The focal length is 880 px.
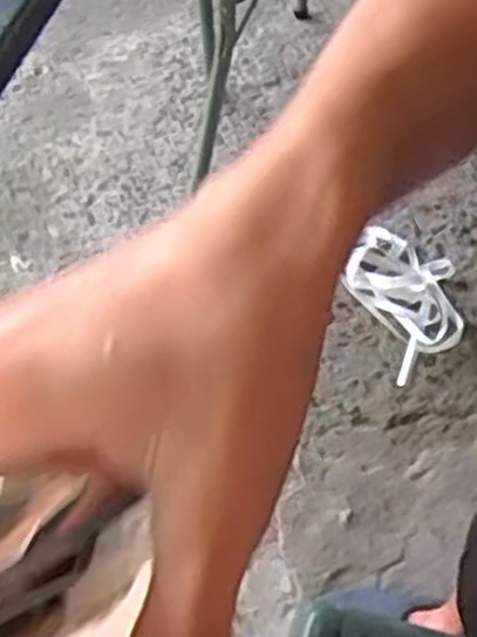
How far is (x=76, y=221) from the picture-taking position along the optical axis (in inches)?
58.20

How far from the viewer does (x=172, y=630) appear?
0.572 ft

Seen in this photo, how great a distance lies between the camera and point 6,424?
0.590ft

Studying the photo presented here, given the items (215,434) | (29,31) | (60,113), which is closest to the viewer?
(215,434)

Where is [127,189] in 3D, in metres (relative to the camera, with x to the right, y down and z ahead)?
(-0.194, -0.224, 1.523)

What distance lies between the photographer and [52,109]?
1.633m

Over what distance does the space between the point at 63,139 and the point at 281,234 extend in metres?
1.464

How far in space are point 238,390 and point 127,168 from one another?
141.2 centimetres

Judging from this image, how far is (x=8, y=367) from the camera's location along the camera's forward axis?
183 millimetres

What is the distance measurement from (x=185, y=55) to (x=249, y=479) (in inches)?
63.15

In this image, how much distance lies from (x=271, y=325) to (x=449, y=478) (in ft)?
3.848

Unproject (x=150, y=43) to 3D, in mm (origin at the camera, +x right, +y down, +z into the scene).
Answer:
(-174, -541, 1690)

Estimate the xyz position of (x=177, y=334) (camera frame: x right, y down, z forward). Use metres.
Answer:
(-0.013, 0.003, 0.186)

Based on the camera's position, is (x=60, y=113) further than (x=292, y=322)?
Yes

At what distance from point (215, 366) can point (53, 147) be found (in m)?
1.481

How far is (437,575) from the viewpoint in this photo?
1.257 m

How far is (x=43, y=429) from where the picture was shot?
7.12 inches

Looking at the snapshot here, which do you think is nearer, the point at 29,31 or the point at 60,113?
the point at 29,31

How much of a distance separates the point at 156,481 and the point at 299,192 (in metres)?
0.075

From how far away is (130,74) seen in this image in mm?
1655

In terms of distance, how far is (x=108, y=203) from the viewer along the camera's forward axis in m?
1.504

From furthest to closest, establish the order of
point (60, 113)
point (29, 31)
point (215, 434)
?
point (60, 113) → point (29, 31) → point (215, 434)
